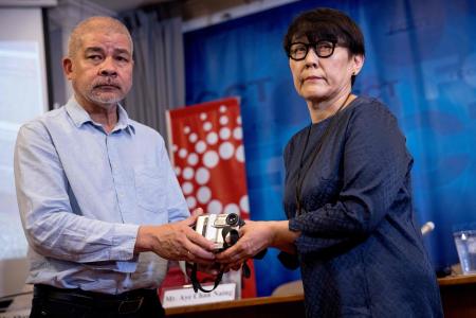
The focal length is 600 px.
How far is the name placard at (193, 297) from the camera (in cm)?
297.1
